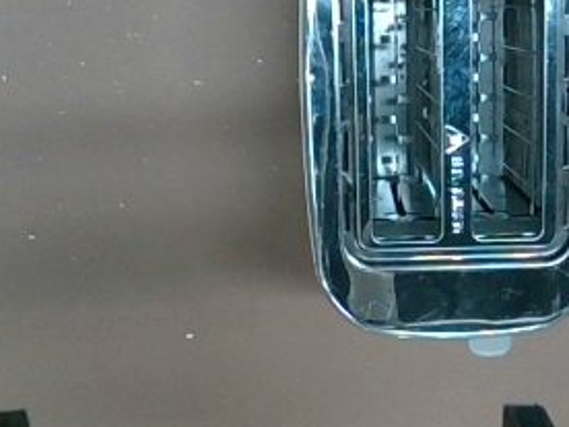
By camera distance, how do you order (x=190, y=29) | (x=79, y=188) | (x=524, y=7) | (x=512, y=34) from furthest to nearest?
1. (x=79, y=188)
2. (x=190, y=29)
3. (x=512, y=34)
4. (x=524, y=7)

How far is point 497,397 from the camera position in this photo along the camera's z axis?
627 mm

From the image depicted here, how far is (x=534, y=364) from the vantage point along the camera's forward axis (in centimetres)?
61.8

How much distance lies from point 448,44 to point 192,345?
344 millimetres

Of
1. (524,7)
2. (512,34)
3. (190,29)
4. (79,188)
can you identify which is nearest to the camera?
(524,7)

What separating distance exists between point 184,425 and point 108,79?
10.94 inches

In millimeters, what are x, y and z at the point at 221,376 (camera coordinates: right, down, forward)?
(-48, 125, 640)

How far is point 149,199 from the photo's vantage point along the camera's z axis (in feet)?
1.996

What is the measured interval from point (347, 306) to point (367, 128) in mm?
94

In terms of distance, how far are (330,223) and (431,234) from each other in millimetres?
54

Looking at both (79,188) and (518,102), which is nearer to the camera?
(518,102)

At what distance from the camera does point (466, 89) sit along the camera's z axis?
39.2 centimetres

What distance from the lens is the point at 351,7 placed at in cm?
38.6

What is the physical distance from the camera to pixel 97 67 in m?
0.586

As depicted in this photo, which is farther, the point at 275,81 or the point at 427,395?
the point at 427,395

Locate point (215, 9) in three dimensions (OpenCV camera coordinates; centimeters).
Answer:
(-5.0, -14.8, 56.9)

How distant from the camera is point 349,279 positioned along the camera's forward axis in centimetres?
41.9

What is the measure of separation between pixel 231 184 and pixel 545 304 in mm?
264

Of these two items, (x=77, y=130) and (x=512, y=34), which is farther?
(x=77, y=130)

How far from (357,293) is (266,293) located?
207 mm

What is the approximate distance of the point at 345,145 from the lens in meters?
0.404

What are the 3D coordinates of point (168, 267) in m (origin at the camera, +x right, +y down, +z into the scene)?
(-0.088, 0.040, 0.621)

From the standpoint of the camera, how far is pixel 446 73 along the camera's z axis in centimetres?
39.1
